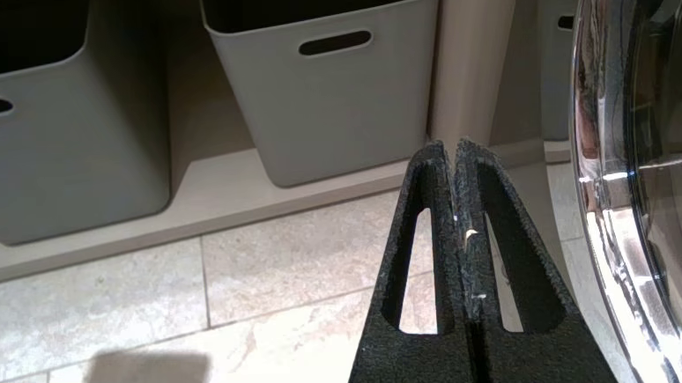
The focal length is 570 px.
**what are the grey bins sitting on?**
a low pale shelf

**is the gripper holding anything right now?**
no, nothing

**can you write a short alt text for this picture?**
a black two-fingered gripper above a pale tiled floor, with grey bins on a low shelf and a shiny chrome-rimmed round door to the right.

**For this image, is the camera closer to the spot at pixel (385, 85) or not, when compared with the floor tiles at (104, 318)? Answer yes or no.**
yes

